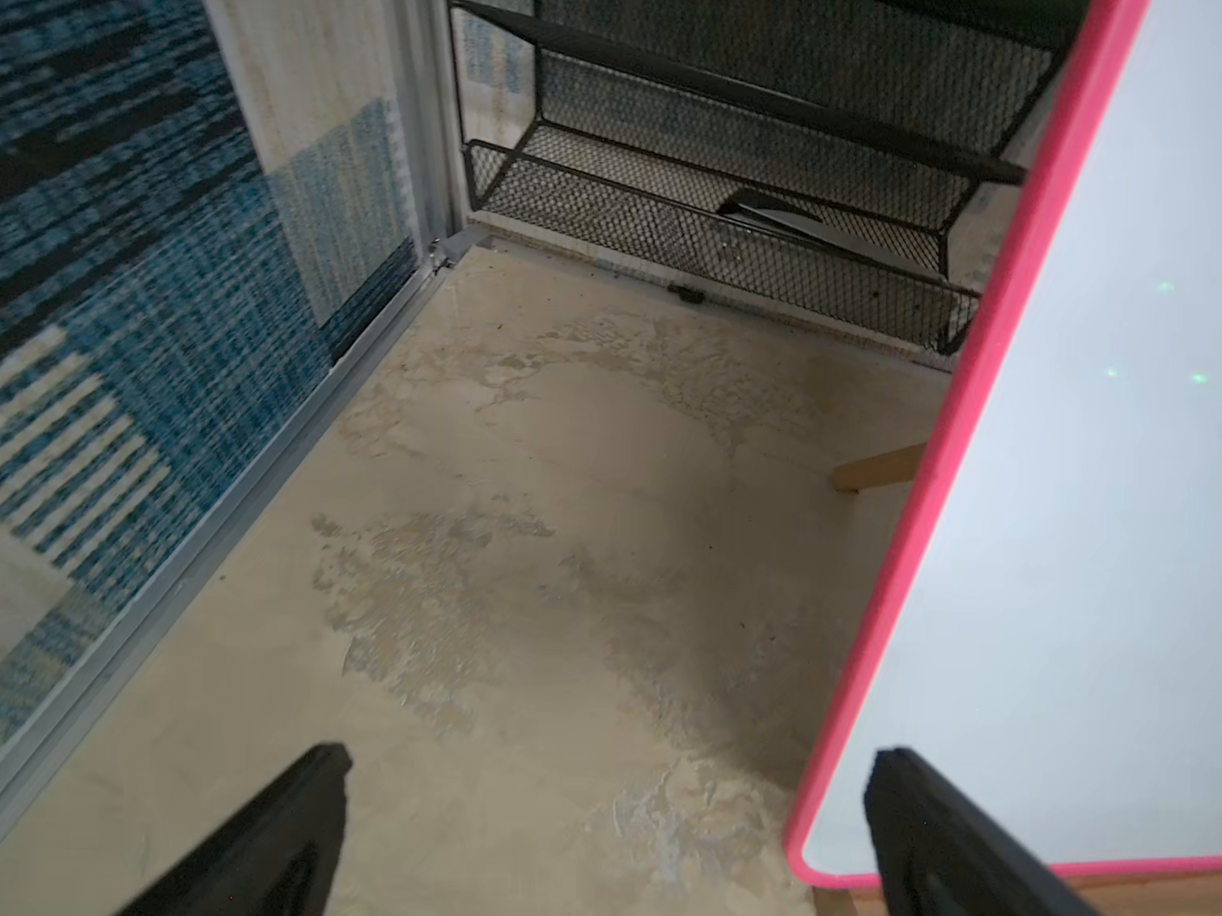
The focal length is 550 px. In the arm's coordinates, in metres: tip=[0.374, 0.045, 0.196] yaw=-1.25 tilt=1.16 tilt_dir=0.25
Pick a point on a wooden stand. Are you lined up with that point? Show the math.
Wooden stand: pixel (1194, 915)
Where the gripper would land, going straight down: (558, 872)
Error right in the image ≈ 0.216 m
Error up in the image ≈ -0.016 m
Image right, in the arm's axes = (cos(yaw), sin(yaw)) = (cos(-1.25), sin(-1.25)) = (0.315, -0.949)
Image up, in the arm's axes = (-sin(yaw), cos(yaw)) = (0.949, 0.315)
Move = error right * image right + error up * image up = 0.216 * (0.315, -0.949) + (-0.016) * (0.949, 0.315) = (0.053, -0.210) m
Target = tip + move = (0.374, 0.045) + (0.053, -0.210) = (0.427, -0.165) m
Length of the move = sqrt(0.053^2 + (-0.210)^2) = 0.217 m
Lined up (within 0.02 m)? 0.217 >= 0.02, so no
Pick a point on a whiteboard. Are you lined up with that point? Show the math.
Whiteboard: pixel (1135, 649)
Where the gripper would land, going straight down: (558, 872)
Error right in the image ≈ 0.147 m
Error up in the image ≈ 0.037 m
Image right, in the arm's axes = (cos(yaw), sin(yaw)) = (cos(-1.25), sin(-1.25)) = (0.315, -0.949)
Image up, in the arm's axes = (-sin(yaw), cos(yaw)) = (0.949, 0.315)
Move = error right * image right + error up * image up = 0.147 * (0.315, -0.949) + 0.037 * (0.949, 0.315) = (0.081, -0.128) m
Target = tip + move = (0.374, 0.045) + (0.081, -0.128) = (0.455, -0.083) m
Length of the move = sqrt(0.081^2 + (-0.128)^2) = 0.151 m
Lined up (within 0.02 m)? 0.151 >= 0.02, so no
